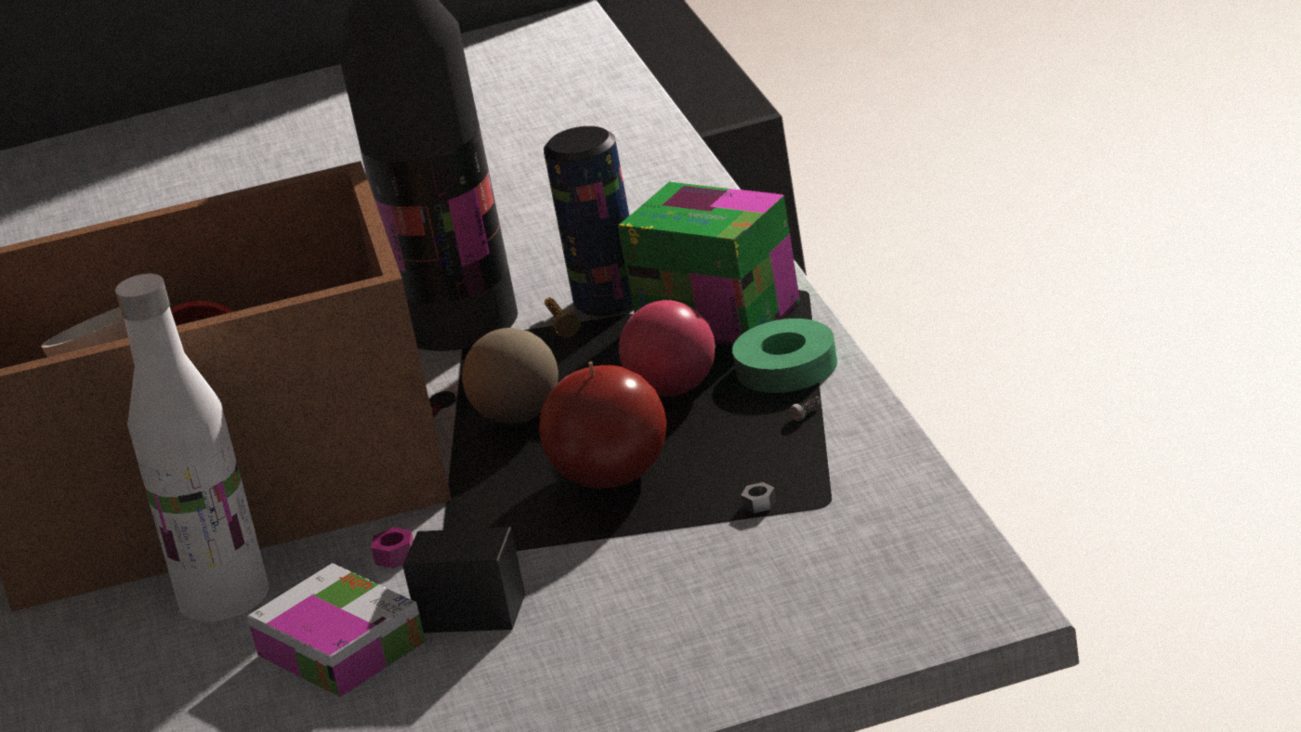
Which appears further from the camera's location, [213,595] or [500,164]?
[500,164]

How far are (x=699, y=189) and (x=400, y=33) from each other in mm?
247

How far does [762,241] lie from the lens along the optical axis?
7.107 ft

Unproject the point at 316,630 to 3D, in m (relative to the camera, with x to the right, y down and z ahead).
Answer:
(-0.206, 0.163, 1.885)

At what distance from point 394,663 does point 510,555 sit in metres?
0.099

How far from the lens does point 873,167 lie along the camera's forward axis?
4.300 meters

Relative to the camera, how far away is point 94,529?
2009 mm

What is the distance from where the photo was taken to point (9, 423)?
1.962m

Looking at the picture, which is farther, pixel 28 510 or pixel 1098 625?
pixel 1098 625

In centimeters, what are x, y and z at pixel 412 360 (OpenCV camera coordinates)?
(-15.6, -0.3, 200.5)

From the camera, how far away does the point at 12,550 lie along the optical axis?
2.003 meters

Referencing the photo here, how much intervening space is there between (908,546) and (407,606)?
1.034 feet

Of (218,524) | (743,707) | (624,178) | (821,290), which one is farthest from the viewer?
(821,290)

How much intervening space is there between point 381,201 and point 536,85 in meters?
0.478

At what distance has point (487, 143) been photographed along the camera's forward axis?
8.419 ft

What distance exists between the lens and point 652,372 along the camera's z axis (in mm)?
2098

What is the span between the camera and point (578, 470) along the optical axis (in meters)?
2.006
